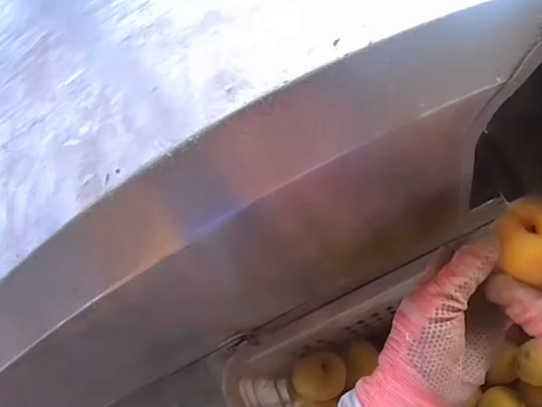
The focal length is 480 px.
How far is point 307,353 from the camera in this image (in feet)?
1.77

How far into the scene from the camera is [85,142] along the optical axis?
0.784 ft

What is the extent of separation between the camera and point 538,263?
25.1 centimetres

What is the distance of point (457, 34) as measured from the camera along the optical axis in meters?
0.20

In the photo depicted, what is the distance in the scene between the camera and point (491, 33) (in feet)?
0.65

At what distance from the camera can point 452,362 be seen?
0.26 meters

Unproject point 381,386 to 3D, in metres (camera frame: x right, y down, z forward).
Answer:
(0.064, 0.111, 0.268)

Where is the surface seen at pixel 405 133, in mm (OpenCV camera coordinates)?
(63, -34, 221)

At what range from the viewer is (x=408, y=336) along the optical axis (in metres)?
0.27

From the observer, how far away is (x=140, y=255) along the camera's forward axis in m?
0.23

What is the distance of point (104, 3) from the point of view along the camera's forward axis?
26.9 cm
